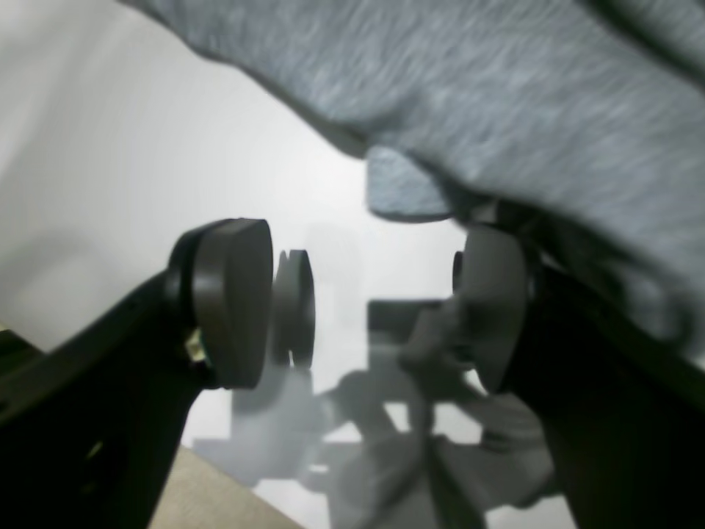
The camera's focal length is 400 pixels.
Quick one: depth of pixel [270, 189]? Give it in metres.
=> roughly 0.158m
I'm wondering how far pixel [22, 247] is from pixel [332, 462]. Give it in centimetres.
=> roughly 15.4cm
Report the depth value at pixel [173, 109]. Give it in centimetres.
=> roughly 15.9cm
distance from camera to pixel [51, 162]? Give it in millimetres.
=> roughly 164mm
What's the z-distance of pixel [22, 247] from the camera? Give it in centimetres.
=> roughly 16.7cm
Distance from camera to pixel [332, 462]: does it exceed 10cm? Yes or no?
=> yes
